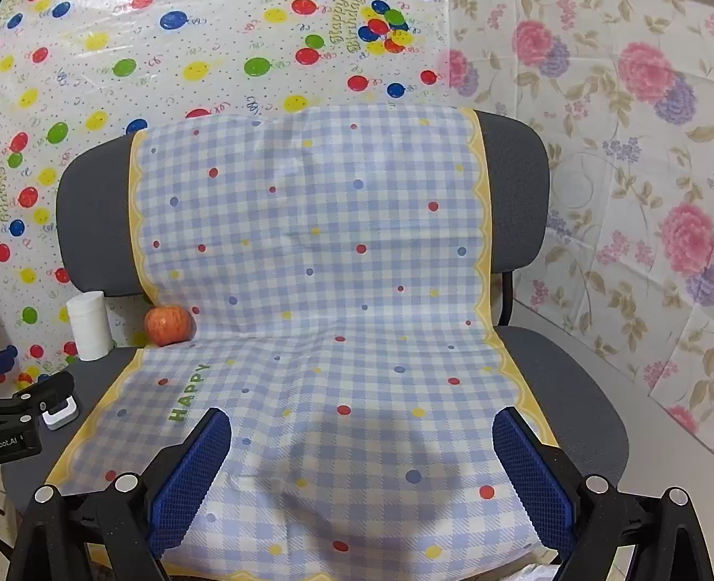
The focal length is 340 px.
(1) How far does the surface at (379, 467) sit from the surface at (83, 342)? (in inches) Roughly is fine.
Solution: Close to 20 inches.
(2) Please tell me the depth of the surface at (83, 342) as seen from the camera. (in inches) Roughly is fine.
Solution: Close to 17 inches.
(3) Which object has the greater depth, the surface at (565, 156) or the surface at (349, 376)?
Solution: That would be the surface at (565, 156).
